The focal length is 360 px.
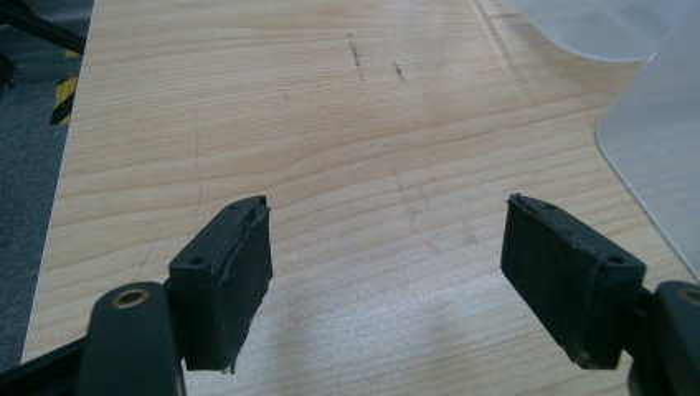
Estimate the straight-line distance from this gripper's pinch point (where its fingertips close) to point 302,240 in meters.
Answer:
0.04

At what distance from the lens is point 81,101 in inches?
7.06

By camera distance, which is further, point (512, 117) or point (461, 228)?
point (512, 117)

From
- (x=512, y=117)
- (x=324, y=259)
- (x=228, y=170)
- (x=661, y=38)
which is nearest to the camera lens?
(x=324, y=259)

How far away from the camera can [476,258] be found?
0.14 metres

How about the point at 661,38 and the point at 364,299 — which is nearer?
the point at 364,299

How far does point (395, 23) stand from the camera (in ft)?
0.72

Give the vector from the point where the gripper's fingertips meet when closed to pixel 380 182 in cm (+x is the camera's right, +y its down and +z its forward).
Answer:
(0.3, -1.3, 4.5)

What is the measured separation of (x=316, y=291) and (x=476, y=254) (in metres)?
0.06

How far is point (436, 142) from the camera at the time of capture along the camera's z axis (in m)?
0.17

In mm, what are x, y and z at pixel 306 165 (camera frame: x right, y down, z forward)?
(-19, -14, 161)

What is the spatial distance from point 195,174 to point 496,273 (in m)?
0.13

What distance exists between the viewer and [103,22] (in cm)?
21.4

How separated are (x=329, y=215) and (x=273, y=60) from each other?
4.09 inches

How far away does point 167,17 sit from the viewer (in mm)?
218

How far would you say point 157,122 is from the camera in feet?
0.57

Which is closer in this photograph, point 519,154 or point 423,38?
point 519,154

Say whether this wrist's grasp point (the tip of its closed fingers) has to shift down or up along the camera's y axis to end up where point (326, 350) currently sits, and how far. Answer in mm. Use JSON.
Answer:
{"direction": "down", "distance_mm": 45}

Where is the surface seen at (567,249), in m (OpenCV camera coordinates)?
(0.046, 0.011, 0.074)

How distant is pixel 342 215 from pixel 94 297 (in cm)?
9.6

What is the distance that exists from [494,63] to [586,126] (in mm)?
59

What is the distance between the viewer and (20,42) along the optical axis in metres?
1.07

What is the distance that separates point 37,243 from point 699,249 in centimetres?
99.2

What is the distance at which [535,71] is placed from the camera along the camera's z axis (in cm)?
19.8

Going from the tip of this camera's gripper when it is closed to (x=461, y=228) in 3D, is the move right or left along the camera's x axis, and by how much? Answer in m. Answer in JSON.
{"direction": "right", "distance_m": 0.035}

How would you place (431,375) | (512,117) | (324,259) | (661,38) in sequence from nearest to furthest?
(431,375) → (324,259) → (512,117) → (661,38)

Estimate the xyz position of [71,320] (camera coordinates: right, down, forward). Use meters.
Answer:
(-0.097, 0.043, 0.124)
